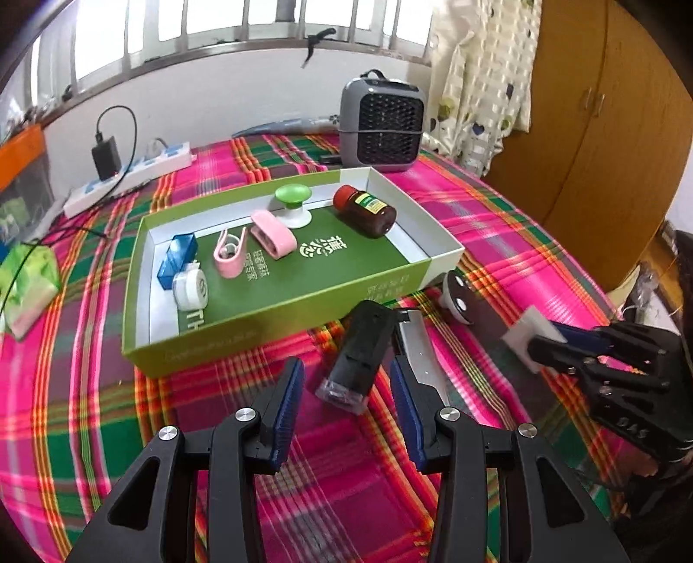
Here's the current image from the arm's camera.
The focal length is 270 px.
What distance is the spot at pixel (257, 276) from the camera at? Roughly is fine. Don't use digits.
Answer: eight inches
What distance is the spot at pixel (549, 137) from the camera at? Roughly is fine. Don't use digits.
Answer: twenty-five inches
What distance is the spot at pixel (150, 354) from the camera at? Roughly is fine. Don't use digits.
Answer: five inches
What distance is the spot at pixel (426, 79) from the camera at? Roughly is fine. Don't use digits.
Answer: twenty-four inches
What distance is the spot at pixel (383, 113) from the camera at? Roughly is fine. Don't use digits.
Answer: eleven inches
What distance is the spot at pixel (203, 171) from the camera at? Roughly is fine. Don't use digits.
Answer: thirteen inches
